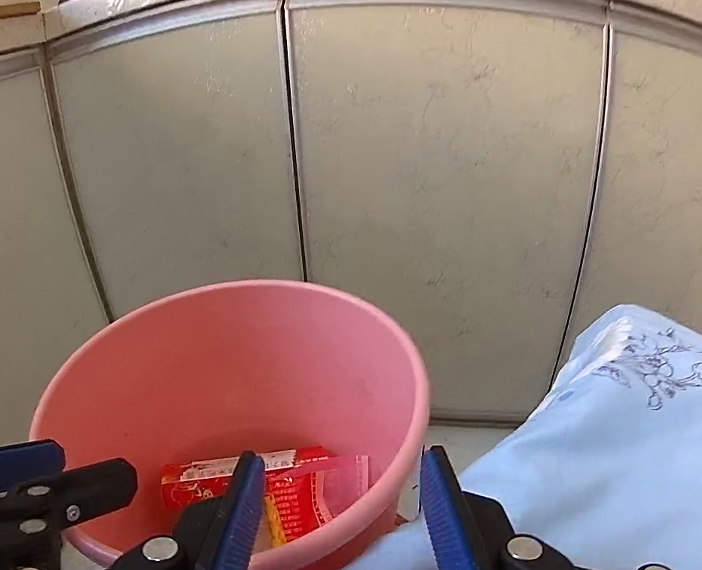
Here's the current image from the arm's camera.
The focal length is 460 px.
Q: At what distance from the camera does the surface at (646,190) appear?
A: It's 53.2 cm away.
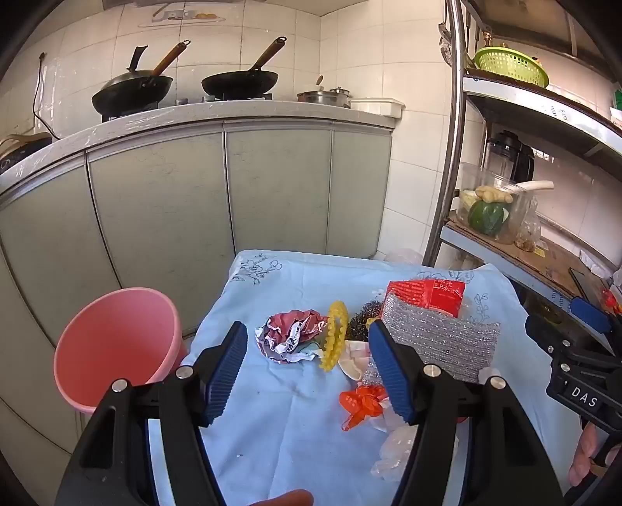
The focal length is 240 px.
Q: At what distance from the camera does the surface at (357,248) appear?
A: It's 118.2 cm away.
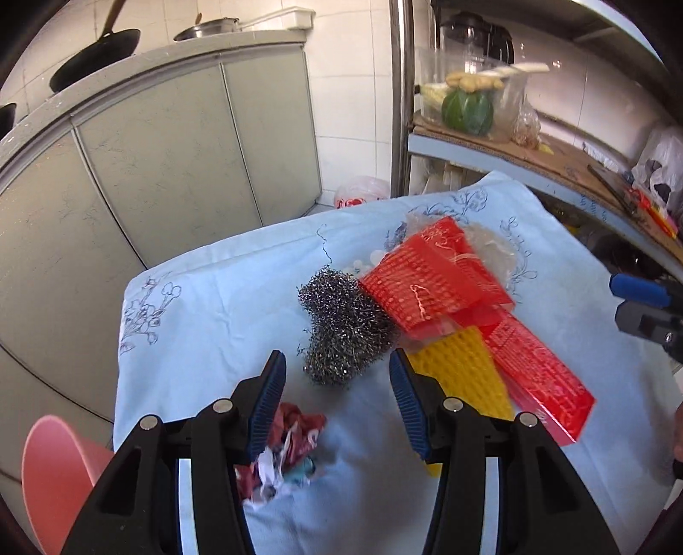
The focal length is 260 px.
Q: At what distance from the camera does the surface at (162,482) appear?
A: It's 4.4 cm away.
